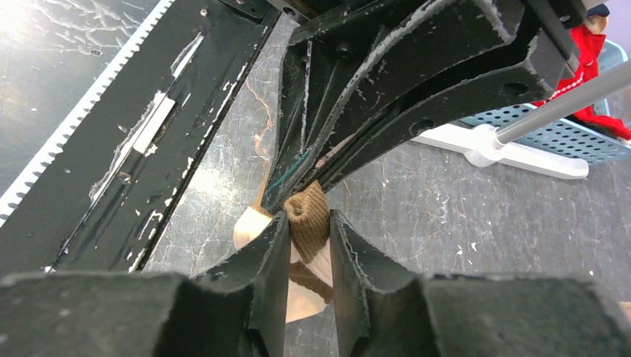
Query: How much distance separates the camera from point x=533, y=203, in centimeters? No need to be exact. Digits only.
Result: 47
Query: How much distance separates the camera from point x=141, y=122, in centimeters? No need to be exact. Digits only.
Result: 34
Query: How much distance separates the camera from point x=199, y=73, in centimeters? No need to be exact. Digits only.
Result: 38
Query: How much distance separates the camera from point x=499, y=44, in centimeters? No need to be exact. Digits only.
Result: 8
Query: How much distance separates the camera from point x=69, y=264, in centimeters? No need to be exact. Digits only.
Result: 28
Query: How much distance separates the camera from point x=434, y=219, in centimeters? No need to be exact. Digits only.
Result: 41
